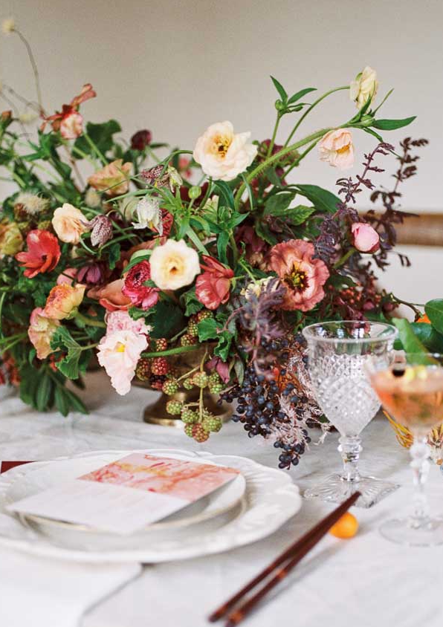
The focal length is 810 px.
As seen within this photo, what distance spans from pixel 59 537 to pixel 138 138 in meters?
0.84

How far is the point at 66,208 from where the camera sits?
108 centimetres

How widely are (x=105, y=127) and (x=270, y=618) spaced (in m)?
0.98

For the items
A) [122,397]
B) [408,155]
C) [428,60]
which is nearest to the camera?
[408,155]

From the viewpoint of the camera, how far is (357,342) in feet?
2.86

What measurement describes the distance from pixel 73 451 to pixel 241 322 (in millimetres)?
332

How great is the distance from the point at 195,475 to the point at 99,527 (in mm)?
153

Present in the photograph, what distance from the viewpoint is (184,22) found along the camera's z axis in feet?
10.6

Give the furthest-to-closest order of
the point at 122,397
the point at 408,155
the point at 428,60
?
the point at 428,60
the point at 122,397
the point at 408,155

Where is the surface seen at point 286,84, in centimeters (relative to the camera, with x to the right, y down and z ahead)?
(25, -87, 310)

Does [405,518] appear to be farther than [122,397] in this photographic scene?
No

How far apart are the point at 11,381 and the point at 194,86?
2.13m

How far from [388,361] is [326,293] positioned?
27 centimetres

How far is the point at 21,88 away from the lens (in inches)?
130

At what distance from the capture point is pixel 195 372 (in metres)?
1.10

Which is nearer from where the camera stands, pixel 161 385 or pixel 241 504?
pixel 241 504

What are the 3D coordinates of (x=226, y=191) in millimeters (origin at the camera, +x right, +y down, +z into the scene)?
(6, -156, 1031)

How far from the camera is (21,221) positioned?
1248mm

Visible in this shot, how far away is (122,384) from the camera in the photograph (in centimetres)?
103

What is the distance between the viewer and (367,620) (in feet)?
2.06

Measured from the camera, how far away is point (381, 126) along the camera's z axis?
1.01 metres

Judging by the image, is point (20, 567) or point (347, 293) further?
point (347, 293)

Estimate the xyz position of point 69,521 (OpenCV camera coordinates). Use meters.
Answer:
(-0.14, 0.19, 0.73)
